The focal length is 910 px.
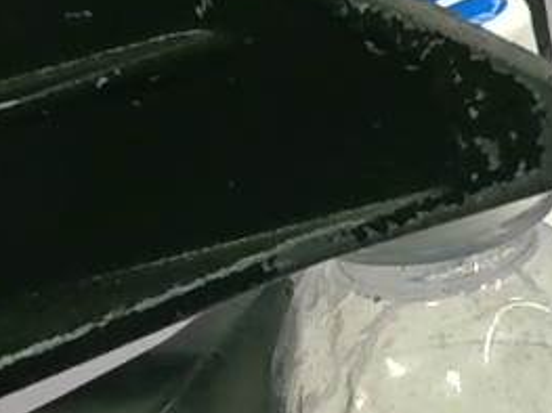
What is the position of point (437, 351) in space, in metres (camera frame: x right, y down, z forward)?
(0.020, 0.018, 0.110)

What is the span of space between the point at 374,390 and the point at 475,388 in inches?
0.49

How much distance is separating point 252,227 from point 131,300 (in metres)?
0.014

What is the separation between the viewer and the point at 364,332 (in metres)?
0.114

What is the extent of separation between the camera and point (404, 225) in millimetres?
93

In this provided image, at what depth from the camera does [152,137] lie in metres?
0.090

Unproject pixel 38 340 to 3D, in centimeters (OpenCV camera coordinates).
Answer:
(-2.2, 1.3, 9.4)

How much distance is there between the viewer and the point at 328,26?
0.282ft

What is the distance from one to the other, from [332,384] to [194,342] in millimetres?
18

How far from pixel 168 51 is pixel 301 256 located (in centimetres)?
2.4

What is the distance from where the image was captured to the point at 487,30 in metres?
0.089

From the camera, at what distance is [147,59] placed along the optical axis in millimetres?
86

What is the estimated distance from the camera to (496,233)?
0.106 metres

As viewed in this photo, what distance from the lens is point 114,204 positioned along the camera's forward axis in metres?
0.094

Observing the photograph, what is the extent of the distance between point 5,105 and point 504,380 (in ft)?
0.205

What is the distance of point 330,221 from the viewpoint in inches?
3.70

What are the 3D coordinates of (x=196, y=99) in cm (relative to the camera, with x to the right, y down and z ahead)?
(-0.7, -1.0, 8.9)
